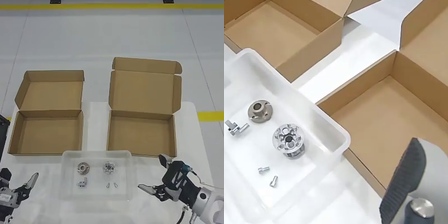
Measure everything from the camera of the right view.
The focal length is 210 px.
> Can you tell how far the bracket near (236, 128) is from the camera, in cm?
44.5 cm
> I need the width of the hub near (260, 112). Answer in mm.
56 mm
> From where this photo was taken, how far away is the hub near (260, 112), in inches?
17.6 in
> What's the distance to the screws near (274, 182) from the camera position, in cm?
39.9 cm
